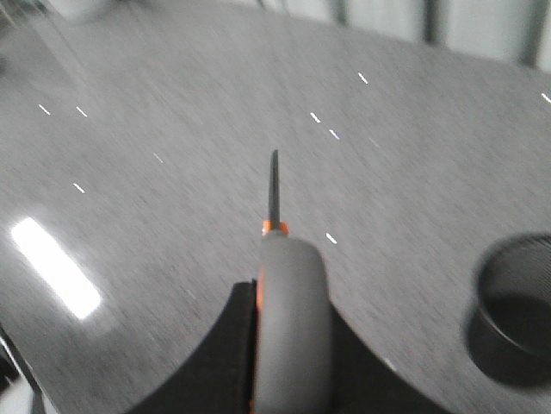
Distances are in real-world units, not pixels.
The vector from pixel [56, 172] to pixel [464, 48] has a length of 23 in.
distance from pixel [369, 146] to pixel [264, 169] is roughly 5 in
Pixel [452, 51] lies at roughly 22 in from the camera.
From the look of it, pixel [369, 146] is 19 in from the camera.
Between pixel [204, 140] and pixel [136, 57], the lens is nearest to pixel [204, 140].
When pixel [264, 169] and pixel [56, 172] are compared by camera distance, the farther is pixel [56, 172].
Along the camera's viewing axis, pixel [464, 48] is 22 in out.
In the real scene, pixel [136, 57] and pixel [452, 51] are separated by 20 in, point to point.
